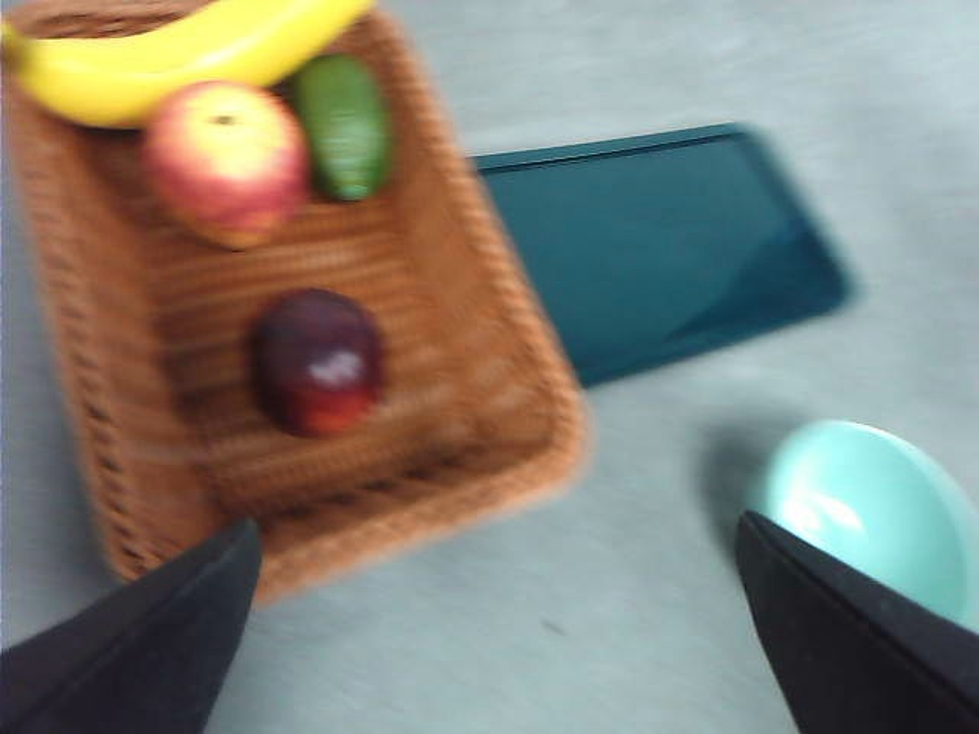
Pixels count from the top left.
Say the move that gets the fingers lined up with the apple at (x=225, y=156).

12.1 cm left, 5.1 cm up

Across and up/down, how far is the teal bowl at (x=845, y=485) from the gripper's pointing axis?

20.1 cm right, 13.8 cm down

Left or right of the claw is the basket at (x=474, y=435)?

left

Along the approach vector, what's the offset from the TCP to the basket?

21.3 cm

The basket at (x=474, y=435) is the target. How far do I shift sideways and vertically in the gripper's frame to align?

1.4 cm left, 8.5 cm down

